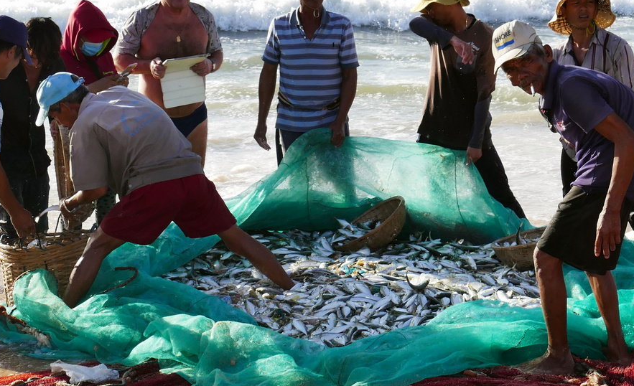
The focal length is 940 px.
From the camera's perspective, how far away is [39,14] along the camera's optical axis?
17008mm

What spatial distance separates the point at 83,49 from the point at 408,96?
6425 mm

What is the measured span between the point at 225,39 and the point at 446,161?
9.96 meters

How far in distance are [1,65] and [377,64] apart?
9.17 m

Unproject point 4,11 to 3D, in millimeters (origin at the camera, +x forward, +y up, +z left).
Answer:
(16549, 3135, 5404)

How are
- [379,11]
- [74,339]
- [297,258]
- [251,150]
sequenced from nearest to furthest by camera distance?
[74,339] → [297,258] → [251,150] → [379,11]

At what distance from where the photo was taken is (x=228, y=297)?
5.73 meters

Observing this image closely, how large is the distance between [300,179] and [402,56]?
326 inches

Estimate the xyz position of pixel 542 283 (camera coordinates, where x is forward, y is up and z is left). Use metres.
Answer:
(4.61, -0.45, -1.11)

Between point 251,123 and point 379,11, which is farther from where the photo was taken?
point 379,11

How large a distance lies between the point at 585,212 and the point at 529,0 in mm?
14094

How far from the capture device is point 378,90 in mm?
12518

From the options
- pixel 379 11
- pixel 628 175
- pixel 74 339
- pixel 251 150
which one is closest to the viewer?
pixel 628 175

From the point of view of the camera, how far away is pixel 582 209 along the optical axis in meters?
4.52

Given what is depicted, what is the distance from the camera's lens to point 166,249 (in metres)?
6.14

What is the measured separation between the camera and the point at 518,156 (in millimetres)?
9643

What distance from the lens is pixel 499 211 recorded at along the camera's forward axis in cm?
640

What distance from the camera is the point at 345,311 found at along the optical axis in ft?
17.9

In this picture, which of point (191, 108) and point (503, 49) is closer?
point (503, 49)

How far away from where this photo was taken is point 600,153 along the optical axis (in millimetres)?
4439

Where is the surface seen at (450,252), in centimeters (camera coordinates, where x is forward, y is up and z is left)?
(620, -39, -88)

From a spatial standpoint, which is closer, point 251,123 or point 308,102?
point 308,102

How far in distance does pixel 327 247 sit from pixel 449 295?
1.04 metres
